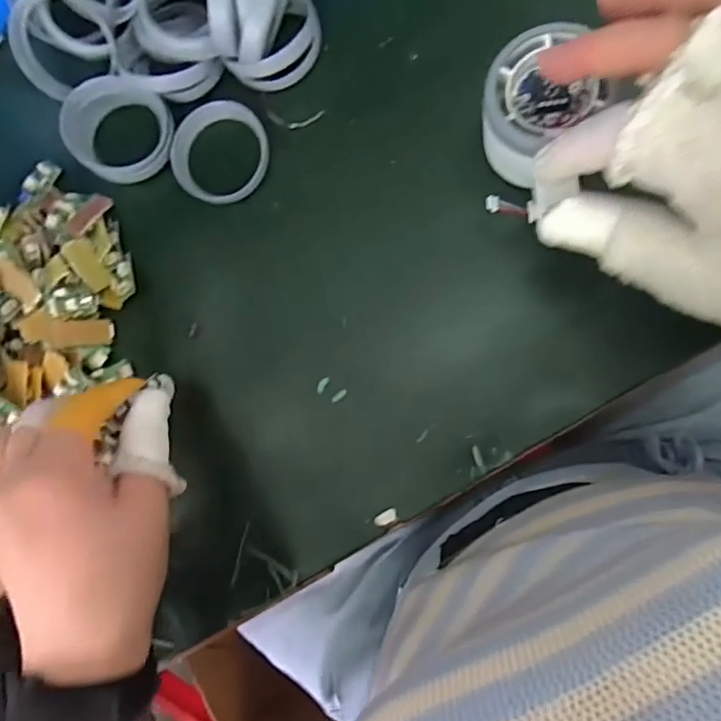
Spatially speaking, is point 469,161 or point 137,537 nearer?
point 137,537

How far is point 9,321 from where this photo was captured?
0.337m

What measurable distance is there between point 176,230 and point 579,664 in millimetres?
296

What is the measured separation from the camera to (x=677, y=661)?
0.514ft

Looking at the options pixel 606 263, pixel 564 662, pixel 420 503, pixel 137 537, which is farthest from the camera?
pixel 420 503

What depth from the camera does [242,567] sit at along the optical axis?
30.9 centimetres

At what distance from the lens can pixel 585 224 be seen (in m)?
0.213

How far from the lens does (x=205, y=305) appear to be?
1.070 ft

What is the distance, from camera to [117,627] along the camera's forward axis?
0.224 metres

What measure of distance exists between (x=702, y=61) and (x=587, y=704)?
7.92 inches

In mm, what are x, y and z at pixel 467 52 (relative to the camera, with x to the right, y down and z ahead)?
(61, -175, 311)

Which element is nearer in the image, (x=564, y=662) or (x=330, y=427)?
(x=564, y=662)

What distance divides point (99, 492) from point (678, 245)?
250mm

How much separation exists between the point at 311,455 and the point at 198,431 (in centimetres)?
7.3

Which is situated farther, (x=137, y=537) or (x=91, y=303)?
(x=91, y=303)

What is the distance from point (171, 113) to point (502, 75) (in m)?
0.203

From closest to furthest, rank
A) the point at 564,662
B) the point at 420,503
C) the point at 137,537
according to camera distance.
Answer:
the point at 564,662
the point at 137,537
the point at 420,503

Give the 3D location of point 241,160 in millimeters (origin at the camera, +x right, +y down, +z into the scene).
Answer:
(-71, -120, 328)

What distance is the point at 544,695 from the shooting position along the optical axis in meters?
0.169

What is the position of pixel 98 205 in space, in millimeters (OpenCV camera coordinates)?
(-163, -97, 340)

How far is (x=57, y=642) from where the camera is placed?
22.3cm

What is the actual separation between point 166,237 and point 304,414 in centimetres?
13.7

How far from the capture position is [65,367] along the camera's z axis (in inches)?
12.88
